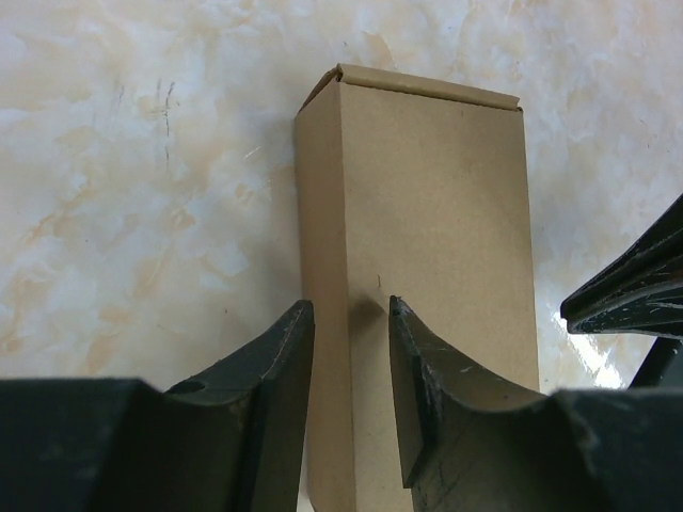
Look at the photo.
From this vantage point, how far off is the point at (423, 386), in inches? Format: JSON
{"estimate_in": 3.1}
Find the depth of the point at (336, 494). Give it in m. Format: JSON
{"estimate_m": 0.162}
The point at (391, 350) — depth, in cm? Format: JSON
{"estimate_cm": 12.9}
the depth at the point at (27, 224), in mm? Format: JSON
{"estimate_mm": 155}
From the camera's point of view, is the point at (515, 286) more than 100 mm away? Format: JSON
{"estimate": true}
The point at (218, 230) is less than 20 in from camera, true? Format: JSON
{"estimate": true}
